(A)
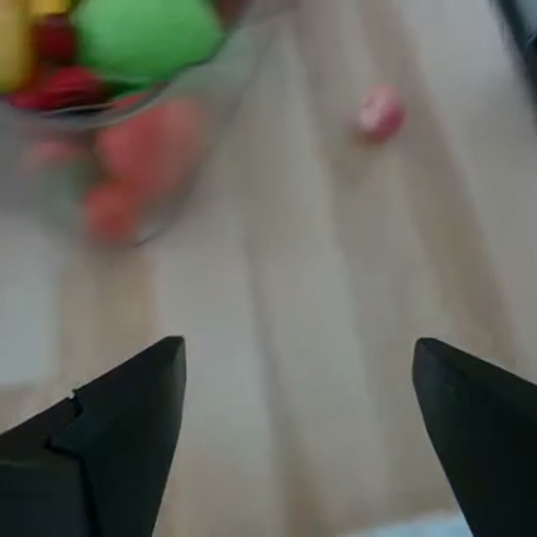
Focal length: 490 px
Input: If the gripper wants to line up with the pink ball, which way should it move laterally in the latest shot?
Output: right
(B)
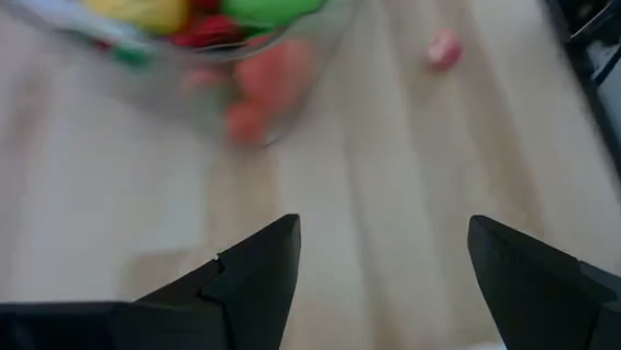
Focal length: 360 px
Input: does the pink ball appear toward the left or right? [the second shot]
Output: right
